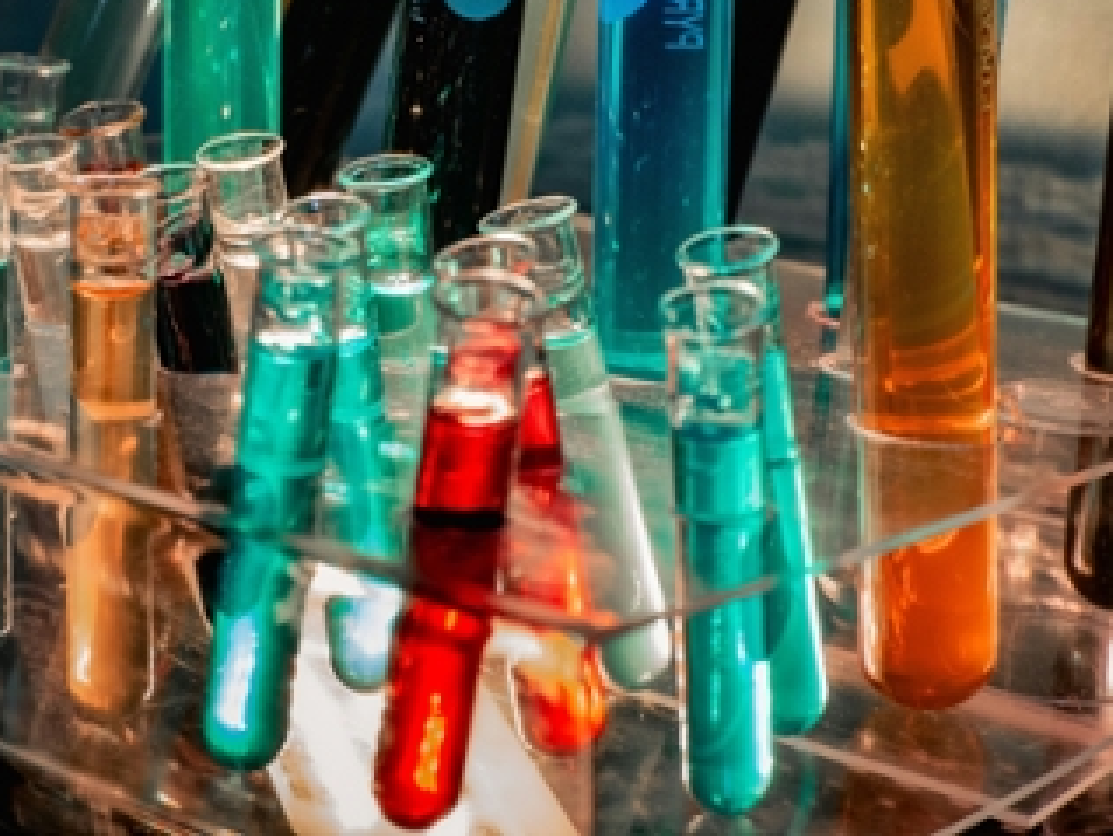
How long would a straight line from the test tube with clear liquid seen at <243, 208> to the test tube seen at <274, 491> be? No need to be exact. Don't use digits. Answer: seven centimetres
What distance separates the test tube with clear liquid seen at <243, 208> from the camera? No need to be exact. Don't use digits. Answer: fifty-one centimetres
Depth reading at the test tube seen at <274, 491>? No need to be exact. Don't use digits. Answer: forty-five centimetres
